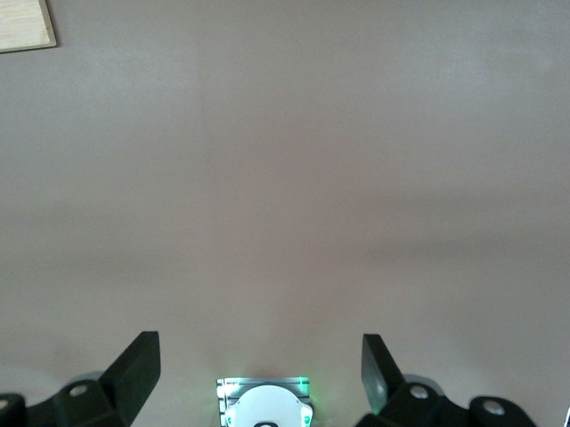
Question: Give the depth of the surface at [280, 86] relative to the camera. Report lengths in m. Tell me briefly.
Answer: 0.564 metres from the camera.

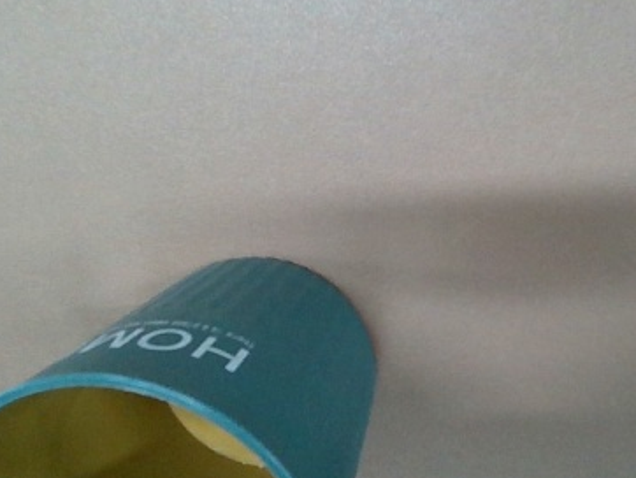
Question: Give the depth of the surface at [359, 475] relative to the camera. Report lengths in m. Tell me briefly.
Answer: 0.227 metres from the camera.

